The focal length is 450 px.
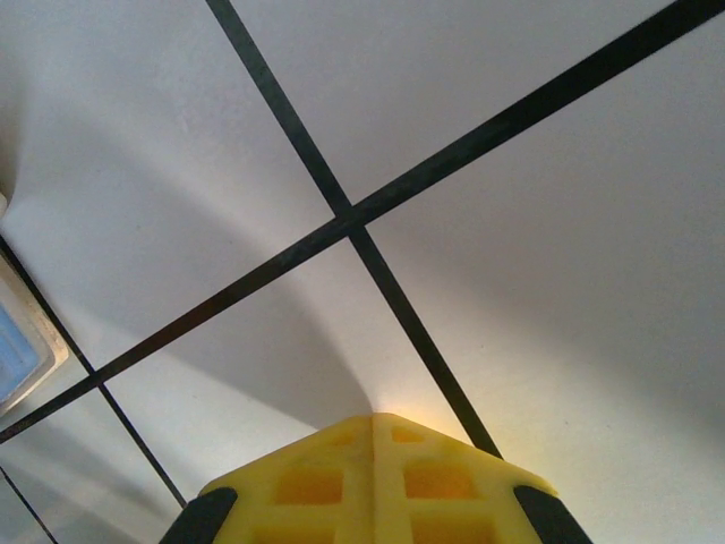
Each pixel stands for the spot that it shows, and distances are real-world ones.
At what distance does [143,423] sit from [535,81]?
0.424ft

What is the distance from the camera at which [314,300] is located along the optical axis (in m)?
0.088

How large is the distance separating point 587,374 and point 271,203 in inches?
2.44

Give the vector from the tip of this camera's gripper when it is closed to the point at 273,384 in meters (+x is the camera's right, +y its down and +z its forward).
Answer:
(-0.022, -0.010, 0.007)

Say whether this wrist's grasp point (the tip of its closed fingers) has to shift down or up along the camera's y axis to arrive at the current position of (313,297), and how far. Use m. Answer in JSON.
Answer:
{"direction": "up", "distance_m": 0.030}

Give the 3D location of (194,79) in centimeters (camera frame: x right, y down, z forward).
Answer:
(-3.1, -3.6, 8.1)

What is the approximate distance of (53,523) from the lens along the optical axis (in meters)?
0.179

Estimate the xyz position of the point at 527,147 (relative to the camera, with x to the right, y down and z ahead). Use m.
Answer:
(0.023, -0.018, 0.063)

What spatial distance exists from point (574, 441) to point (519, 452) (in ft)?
0.033

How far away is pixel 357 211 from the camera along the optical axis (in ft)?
0.254

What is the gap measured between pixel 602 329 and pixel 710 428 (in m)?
0.022

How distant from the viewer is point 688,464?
70 mm

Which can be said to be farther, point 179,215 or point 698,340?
point 179,215

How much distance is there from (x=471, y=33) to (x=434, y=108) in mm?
11

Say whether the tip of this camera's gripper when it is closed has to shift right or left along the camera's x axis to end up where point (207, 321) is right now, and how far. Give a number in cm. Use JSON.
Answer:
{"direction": "left", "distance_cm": 3.7}

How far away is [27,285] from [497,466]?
0.437 ft

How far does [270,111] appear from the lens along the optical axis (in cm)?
7.7

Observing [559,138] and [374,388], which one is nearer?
[559,138]

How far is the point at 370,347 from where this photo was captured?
86mm

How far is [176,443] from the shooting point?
0.409ft

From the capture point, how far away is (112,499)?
15.2cm

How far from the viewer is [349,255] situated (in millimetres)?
81

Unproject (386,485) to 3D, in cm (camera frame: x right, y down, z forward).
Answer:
(0.4, 3.0, 6.4)

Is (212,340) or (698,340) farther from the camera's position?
(212,340)

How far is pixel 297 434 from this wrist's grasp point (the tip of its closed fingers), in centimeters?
2.0
